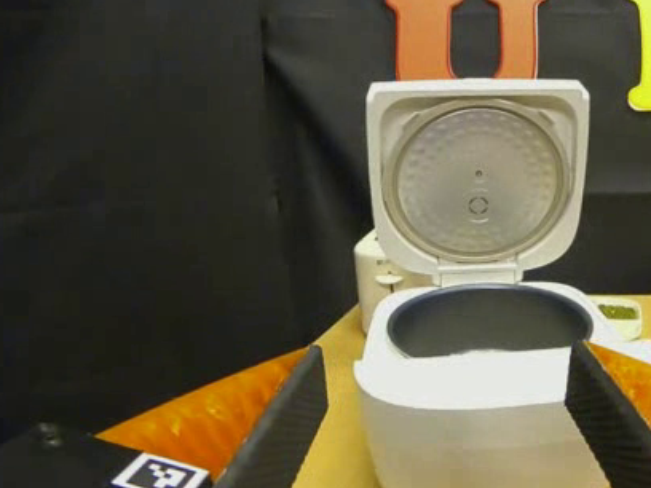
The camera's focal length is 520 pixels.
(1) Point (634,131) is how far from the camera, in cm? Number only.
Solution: 73.7
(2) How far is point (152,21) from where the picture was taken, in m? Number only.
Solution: 0.759
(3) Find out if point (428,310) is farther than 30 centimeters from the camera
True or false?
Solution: true
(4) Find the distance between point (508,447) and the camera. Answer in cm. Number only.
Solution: 30.4
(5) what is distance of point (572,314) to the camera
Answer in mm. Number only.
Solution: 461
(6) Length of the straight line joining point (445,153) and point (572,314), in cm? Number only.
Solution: 23.0
